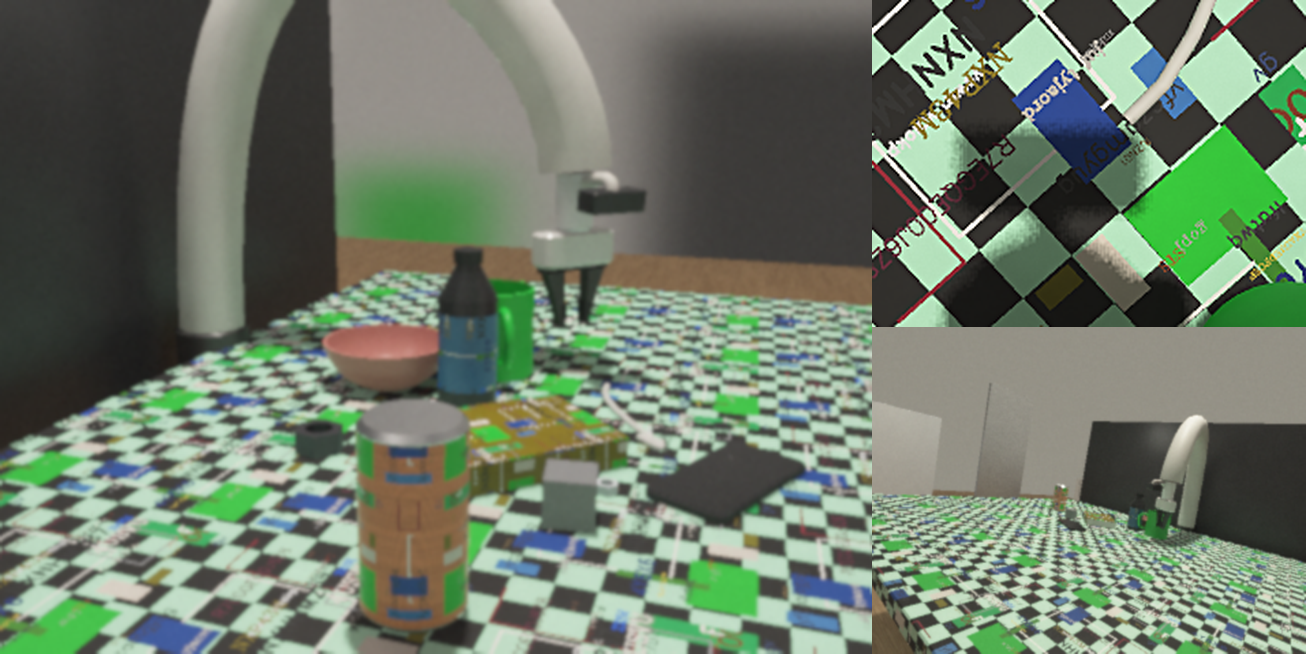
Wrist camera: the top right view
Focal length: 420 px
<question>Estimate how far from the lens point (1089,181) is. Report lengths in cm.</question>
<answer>18.1</answer>
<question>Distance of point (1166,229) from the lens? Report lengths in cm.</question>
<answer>17.9</answer>
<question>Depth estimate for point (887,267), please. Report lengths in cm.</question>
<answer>17.9</answer>
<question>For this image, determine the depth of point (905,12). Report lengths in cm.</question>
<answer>18.5</answer>
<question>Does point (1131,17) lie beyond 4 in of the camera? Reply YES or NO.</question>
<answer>YES.</answer>
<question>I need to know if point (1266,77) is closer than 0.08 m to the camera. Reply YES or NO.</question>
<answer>NO.</answer>
